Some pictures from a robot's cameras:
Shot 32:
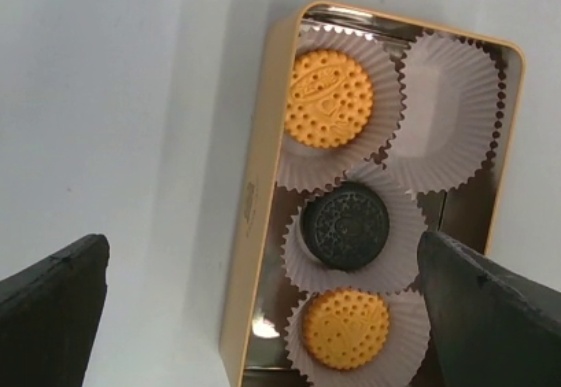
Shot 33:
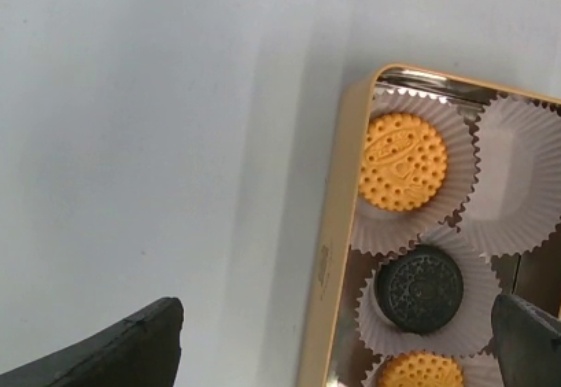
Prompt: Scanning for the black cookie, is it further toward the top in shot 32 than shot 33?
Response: Yes.

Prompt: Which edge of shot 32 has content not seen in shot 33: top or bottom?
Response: Bottom.

